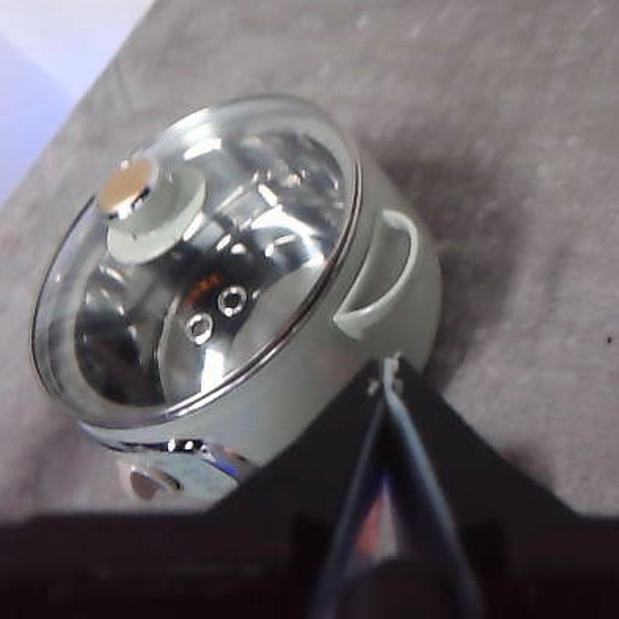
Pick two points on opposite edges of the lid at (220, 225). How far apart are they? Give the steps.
Real size ≈ 23.2 cm
Edge pixels: (76, 412), (313, 107)
Size in pixels = sqrt((313 - 76)^2 + (412 - 107)^2) = 386 px
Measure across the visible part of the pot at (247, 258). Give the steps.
Real size ≈ 22.9 cm
Edge pixels: (69, 412), (387, 178)
Size in pixels = sqrt((387 - 69)^2 + (412 - 178)^2) = 395 px
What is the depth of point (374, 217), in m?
0.400
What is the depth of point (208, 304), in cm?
53.7
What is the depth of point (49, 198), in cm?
84.4
